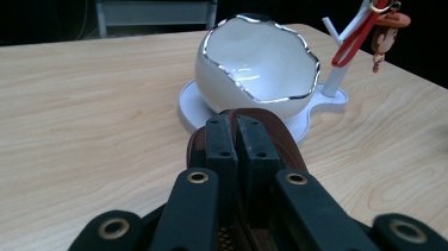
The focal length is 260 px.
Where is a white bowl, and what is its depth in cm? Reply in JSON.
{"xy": [257, 66], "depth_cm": 33.9}
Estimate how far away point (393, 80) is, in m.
0.491
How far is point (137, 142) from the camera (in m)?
0.280
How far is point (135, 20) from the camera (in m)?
1.684
